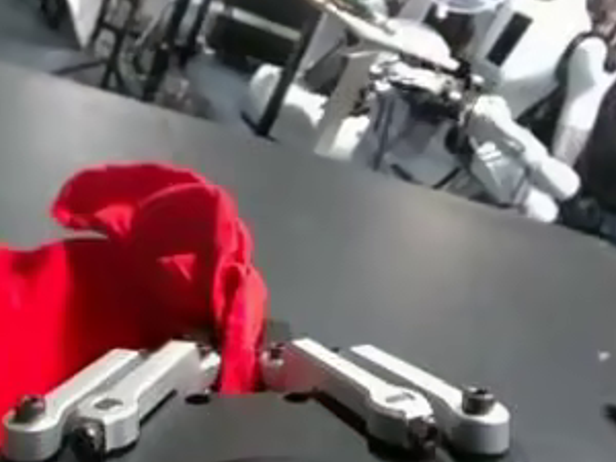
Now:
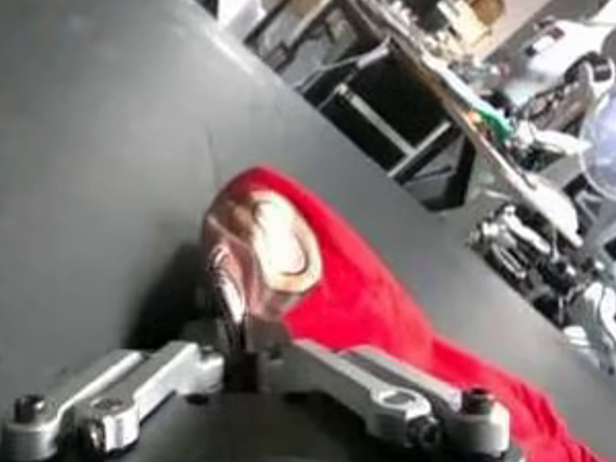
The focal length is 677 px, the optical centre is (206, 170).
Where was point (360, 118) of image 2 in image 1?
[246, 26]
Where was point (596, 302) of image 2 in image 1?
[488, 115]
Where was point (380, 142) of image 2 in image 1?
[277, 42]
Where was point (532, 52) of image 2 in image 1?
out of view
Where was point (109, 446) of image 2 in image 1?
moved
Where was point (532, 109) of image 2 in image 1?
out of view
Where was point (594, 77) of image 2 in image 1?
out of view
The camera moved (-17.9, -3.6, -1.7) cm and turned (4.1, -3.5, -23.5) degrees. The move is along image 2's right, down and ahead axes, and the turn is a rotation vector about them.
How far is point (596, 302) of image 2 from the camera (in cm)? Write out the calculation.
In image 1: (488, 115)
Lens distortion: small
Without the rotation = (488, 115) rotated by (-4.1, 3.5, 23.5) degrees = (526, 290)
Shift in x = 526 − 596 = -70 px
Pixels from centre = 526 − 206 = 320 px
Depth = (focal length × move right − pixels from centre × move ahead) / shift = (677 × (-17.9) − 320 × (-1.7)) / (-70) = (-12118.3 − (-544)) / (-70) = -11574.3 / (-70) = 165.3 cm
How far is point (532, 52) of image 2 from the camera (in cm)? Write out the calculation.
In image 1: out of view, so can't triangulate
Depth by eye ≈ 280.6 cm
